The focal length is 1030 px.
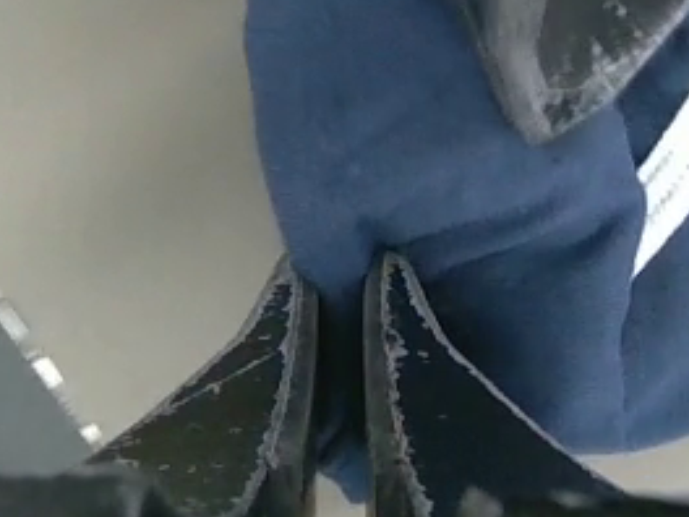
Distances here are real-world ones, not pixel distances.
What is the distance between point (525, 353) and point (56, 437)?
0.239 ft

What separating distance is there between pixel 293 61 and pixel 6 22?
4.5 centimetres

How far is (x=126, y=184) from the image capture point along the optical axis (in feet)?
0.49

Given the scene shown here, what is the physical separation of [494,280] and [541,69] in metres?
0.04

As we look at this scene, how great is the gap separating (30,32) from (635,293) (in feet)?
0.31

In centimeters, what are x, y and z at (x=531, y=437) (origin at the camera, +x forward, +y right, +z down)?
(8.6, 1.5, 1.5)

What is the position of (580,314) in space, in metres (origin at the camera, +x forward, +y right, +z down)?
(0.135, 0.031, 0.007)

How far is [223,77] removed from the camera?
14.8cm

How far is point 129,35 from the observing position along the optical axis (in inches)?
5.68

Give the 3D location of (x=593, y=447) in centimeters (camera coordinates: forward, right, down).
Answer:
(14.5, 3.5, 2.6)

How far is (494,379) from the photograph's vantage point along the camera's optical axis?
13.4cm

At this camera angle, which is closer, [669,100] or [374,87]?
[374,87]

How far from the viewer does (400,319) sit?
117 millimetres

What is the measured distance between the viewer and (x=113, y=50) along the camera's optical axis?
5.68 inches

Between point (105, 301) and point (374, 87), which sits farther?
point (105, 301)

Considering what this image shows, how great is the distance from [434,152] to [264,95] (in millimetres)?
22

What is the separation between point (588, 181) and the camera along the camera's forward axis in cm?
13.1

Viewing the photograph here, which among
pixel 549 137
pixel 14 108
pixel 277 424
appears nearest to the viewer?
pixel 277 424

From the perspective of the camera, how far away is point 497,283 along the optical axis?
0.13 metres

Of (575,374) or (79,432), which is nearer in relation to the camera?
(575,374)

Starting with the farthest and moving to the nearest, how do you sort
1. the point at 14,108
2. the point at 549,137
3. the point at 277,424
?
the point at 14,108, the point at 549,137, the point at 277,424

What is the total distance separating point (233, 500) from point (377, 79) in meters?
0.07

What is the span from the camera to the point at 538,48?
0.319ft
